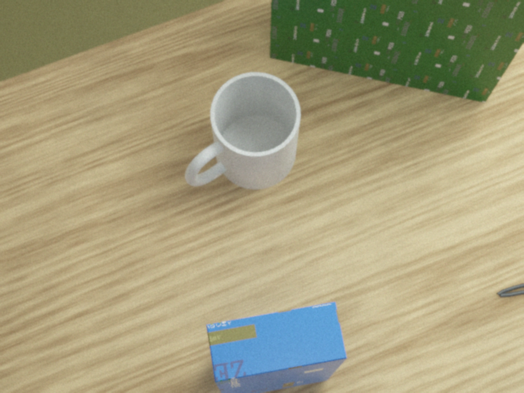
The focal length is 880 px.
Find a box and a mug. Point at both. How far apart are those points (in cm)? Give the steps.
Box: at (277, 350), depth ≈ 58.1 cm
Mug: at (250, 128), depth ≈ 80.8 cm
Gap in the image plane ≈ 16.5 cm
Depth gap = 80.8 − 58.1 = 22.7 cm
Total distance = √(gap in the image plane² + depth gap²) = √(16.5² + 22.7²) = 28.1 cm
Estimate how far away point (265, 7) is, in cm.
84.7
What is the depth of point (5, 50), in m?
1.61
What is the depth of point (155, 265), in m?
0.78
